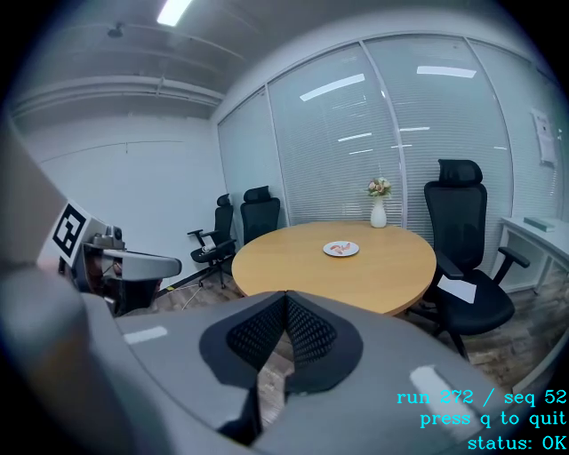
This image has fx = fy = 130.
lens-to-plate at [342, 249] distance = 21.2 inches
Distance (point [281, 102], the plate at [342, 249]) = 58.5 inches
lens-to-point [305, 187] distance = 47.7 inches
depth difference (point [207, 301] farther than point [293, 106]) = 9.6 inches
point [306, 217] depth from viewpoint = 50.9 inches
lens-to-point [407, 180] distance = 28.1 inches
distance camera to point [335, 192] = 41.9 inches
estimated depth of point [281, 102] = 42.4 inches
